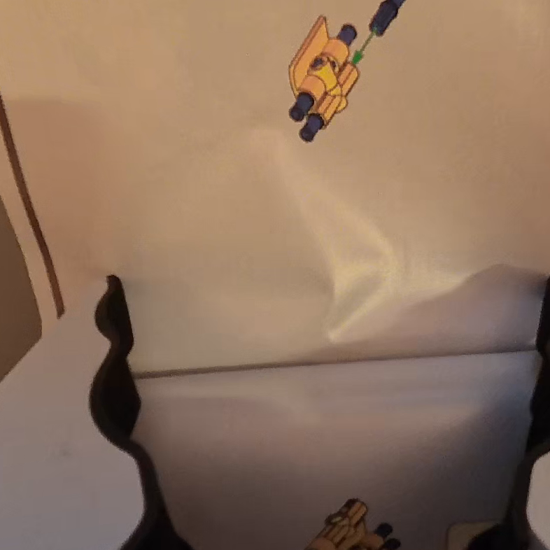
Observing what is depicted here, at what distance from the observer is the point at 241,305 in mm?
149

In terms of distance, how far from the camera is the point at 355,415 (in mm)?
127

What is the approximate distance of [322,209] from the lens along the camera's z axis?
14.1cm

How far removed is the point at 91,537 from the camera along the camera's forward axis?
0.070 meters

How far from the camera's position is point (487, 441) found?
0.403 feet

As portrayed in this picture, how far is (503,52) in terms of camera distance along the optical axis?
12.5 cm

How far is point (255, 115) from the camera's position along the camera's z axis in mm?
137
